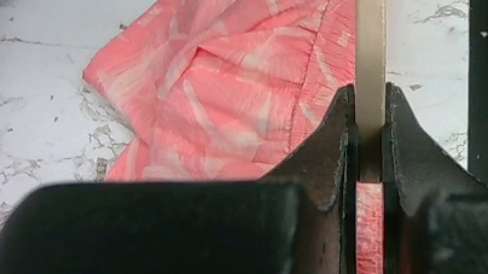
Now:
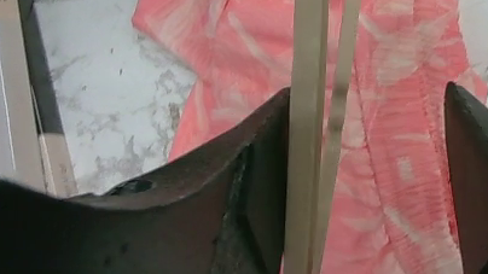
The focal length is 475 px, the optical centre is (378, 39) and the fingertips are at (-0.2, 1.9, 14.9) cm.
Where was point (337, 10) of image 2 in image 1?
[282, 94]
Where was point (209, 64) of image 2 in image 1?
[152, 124]
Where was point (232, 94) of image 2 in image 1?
[169, 154]
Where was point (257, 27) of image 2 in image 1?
[208, 97]
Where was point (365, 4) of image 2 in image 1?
[307, 93]
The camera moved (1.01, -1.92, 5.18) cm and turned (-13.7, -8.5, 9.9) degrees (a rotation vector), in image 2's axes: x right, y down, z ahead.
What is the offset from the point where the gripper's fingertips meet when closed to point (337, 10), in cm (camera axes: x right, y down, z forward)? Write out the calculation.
In image 1: (282, 94)
Lens distortion: small
With the camera's turn undone = (282, 94) rotated by (13.7, 8.5, -9.9) degrees = (355, -10)
Disparity in y = -10 - 10 = -20 px
Pixels from centre = -10 - 39 = -49 px
Depth = (focal length · move down - pixels from centre · move ahead) / disparity = (475 · (-1.92) - (-49) · 5.18) / (-20) = (-912 - (-253.82)) / (-20) = -658.18 / (-20) = 32.9 cm
Right of the camera = (x - centre x) · depth / focal length = (337 - 378) · 32.9 / 475 = -2.8 cm
Down from the camera = (y - centre y) · depth / focal length = (10 - 39) · 32.9 / 475 = -2.0 cm
Offset = (right, down, depth) - fingertips = (-2.8, -2.0, 32.9) - (-0.2, 1.9, 14.9) = (-2.6, -3.9, 18.0) cm
If I closed now, would that point be between the fingertips? no
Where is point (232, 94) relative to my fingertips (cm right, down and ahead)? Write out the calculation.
In image 1: (169, 154)
Lens distortion: small
With the camera's turn undone = (169, 154) rotated by (13.7, 8.5, -9.9) degrees = (265, 61)
Disparity in x = 265 - 232 = 33 px
Pixels from centre = 265 - 378 = -113 px
Depth = (focal length · move right - pixels from centre · move ahead) / disparity = (475 · 1.01 - (-113) · 5.18) / 33 = (479.75 - (-585.34)) / 33 = 1065.09 / 33 = 32.3 cm
Right of the camera = (x - centre x) · depth / focal length = (232 - 378) · 32.3 / 475 = -9.9 cm
Down from the camera = (y - centre y) · depth / focal length = (94 - 39) · 32.3 / 475 = 3.7 cm
Offset = (right, down, depth) - fingertips = (-9.9, 3.7, 32.3) - (-0.2, 1.9, 14.9) = (-9.7, 1.8, 17.4) cm
If I closed now, would that point be between the fingertips? no
